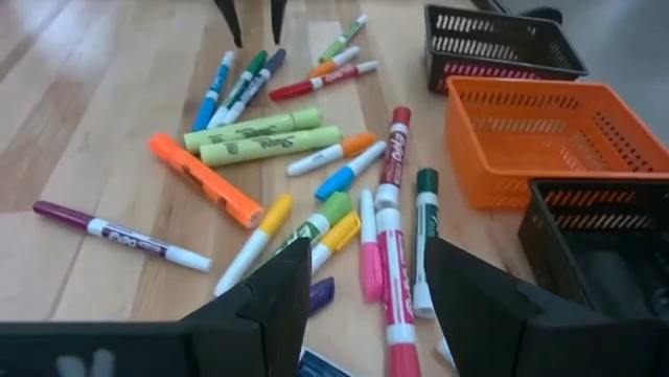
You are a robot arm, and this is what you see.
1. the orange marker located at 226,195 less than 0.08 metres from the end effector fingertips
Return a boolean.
false
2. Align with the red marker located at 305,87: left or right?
left
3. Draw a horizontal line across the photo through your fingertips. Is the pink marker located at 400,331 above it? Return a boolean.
false
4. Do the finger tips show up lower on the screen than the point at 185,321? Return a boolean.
false
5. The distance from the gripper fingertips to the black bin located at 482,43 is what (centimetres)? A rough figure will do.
39 centimetres
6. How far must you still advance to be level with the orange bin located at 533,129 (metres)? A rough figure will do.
0.23 metres
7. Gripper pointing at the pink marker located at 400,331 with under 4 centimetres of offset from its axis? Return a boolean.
false
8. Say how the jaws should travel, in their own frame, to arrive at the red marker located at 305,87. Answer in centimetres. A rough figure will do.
4 centimetres to the left, 3 centimetres up, 27 centimetres forward
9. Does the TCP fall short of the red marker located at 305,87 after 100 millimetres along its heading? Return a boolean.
true
